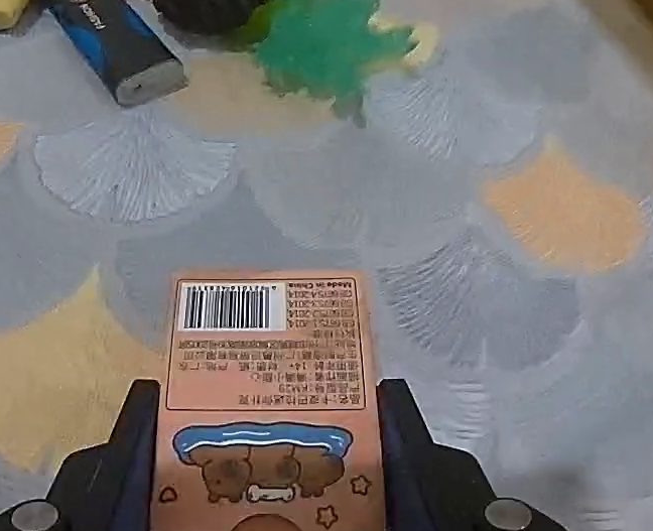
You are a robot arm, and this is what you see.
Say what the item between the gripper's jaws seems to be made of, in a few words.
Printed cardboard or paper.
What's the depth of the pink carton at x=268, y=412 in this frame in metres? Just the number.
0.106
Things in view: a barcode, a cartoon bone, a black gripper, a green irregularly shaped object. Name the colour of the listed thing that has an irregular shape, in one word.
Green
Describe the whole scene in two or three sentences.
A black gripper holds a flat pinkish-orange package, with a barcode and cartoon art on it, over a surface patterned with grey, yellow and orange fan shapes. Near the top edge are a dark blue and black box-like item, a black object and something green with an irregular outline.
